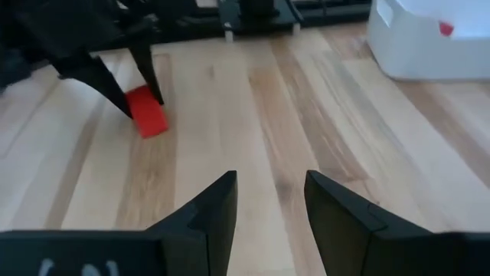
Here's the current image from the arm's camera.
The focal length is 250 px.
from the fingertips, is the red block at pixel (147, 111) under 50 cm away
Return JSON. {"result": true}
